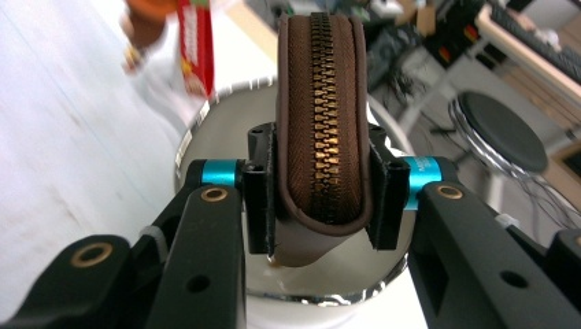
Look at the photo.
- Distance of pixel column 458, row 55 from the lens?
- About 223.0 centimeters.
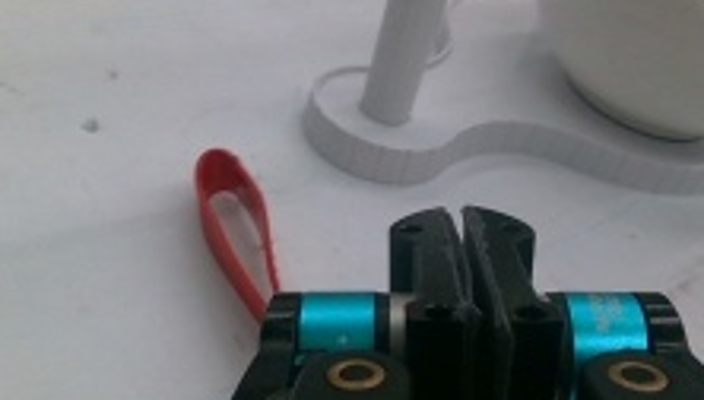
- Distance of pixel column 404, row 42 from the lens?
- About 24.5 centimeters.
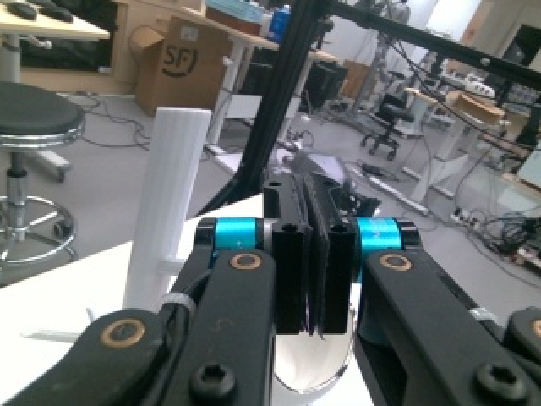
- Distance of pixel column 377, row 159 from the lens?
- About 336.0 centimeters.
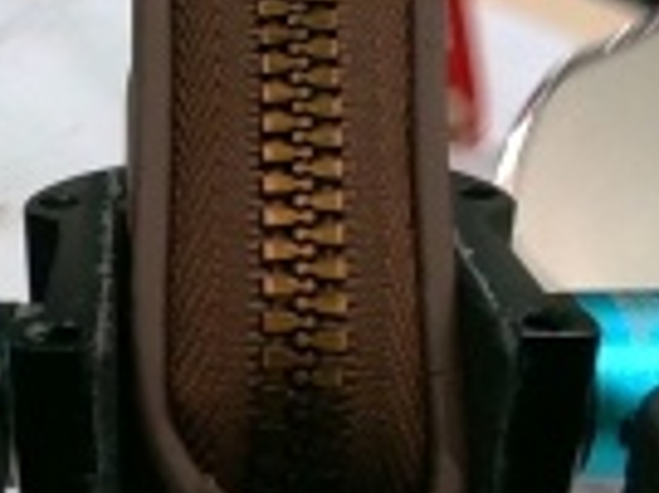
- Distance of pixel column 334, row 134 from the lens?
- About 9.9 centimeters.
